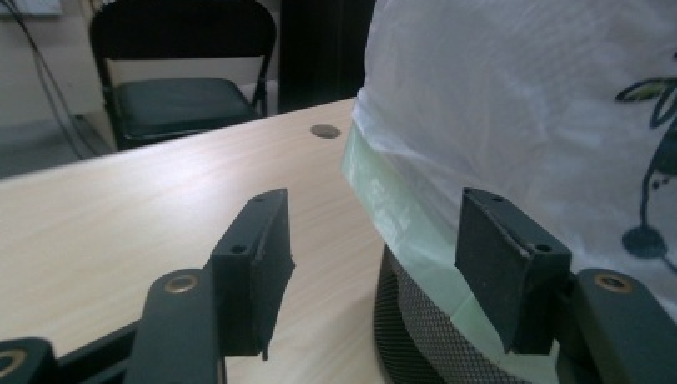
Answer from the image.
[INFO] the surface at (267, 207) or the surface at (285, 52) farther away: surface at (285, 52)
[INFO] farther of the surface at (262, 323) and the surface at (39, 298): surface at (39, 298)
[INFO] less depth (the surface at (247, 338) vs the surface at (290, 129)): surface at (247, 338)
[INFO] lens-to-surface at (486, 221) distance (m): 0.09
[INFO] the surface at (285, 52)–the surface at (262, 323) distance (m): 1.75
[INFO] point-to-point distance the surface at (486, 221)–the surface at (39, 298) (m): 0.36
